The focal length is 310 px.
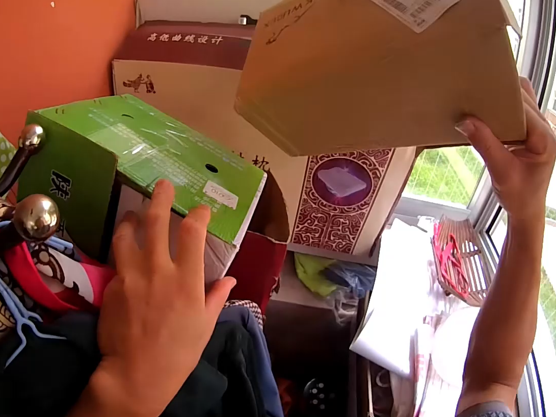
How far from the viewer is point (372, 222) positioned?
736mm

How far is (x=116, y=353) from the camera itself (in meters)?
0.188

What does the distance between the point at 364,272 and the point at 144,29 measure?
35.48 inches

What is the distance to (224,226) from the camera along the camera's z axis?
11.46 inches

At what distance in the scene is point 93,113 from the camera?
0.303m

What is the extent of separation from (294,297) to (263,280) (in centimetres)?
41.5

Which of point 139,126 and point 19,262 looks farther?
point 139,126

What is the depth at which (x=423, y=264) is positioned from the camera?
726 millimetres

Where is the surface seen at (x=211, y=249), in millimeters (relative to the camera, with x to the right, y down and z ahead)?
(-61, 38, 282)

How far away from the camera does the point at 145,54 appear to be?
0.555 metres

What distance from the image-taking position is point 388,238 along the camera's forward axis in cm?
77.7

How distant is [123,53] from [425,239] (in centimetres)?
88.4

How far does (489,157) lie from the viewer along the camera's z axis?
22.4 centimetres

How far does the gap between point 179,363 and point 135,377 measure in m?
0.035

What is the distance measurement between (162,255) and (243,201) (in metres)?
0.136

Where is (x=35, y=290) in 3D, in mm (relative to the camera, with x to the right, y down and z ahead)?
(-174, 63, 172)

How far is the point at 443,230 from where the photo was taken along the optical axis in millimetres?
748

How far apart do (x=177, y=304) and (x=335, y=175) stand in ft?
1.674

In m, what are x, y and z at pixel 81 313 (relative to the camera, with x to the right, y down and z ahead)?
(-0.151, 0.085, 0.202)
